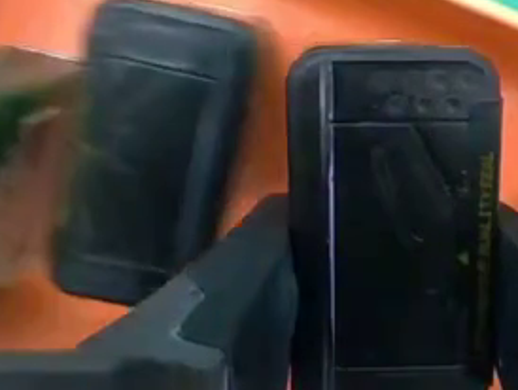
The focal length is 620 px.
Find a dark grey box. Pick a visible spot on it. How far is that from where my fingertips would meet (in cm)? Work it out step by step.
Where the fingertips would meet: at (383, 221), depth ≈ 10.9 cm
Dark grey box: at (396, 152), depth ≈ 8.6 cm
Forward = object depth - fingertip depth = 8.6 - 10.9 = -2.3 cm
Right of the fingertips ≈ 0.0 cm
Down from the fingertips ≈ -1.3 cm
Distance = sqrt(forward^2 + right^2 + down^2) = sqrt((-2.3)^2 + 0.0^2 + (-1.3)^2) = 2.6 cm
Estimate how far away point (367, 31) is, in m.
0.19
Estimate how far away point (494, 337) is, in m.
0.09
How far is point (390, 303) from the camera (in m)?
0.09
